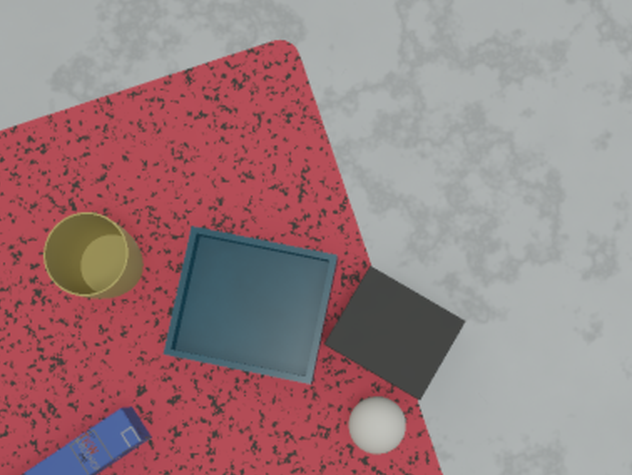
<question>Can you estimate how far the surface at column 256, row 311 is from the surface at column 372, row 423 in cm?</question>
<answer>11.9 centimetres</answer>
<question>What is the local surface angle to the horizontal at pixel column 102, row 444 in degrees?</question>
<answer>0 degrees</answer>
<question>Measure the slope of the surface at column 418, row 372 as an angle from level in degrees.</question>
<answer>0 degrees</answer>
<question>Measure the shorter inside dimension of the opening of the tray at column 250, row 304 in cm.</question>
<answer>8.3 centimetres</answer>
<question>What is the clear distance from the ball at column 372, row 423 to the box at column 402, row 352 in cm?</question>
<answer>1.0 centimetres</answer>
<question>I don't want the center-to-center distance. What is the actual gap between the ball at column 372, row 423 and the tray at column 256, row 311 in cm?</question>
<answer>3.4 centimetres</answer>
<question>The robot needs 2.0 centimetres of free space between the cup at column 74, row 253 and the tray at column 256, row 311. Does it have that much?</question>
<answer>yes</answer>
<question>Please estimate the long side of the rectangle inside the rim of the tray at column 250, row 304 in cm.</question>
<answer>9.6 centimetres</answer>
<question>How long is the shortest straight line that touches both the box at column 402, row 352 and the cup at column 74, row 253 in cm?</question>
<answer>13.8 centimetres</answer>
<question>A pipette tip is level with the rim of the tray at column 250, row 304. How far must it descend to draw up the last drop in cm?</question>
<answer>1.7 centimetres</answer>
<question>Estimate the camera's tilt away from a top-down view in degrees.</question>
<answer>8 degrees</answer>
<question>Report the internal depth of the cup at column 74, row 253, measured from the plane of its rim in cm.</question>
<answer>7.0 centimetres</answer>
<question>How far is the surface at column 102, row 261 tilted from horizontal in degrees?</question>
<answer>0 degrees</answer>
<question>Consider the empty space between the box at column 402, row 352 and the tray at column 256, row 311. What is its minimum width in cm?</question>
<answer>0.4 centimetres</answer>
